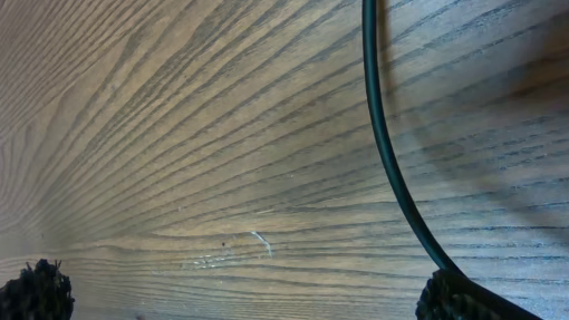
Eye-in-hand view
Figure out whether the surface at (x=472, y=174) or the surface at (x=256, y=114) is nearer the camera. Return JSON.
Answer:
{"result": "surface at (x=472, y=174)"}
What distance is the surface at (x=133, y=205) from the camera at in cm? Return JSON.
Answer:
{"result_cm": 26.0}
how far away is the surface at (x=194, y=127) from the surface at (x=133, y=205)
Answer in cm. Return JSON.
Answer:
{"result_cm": 10.0}
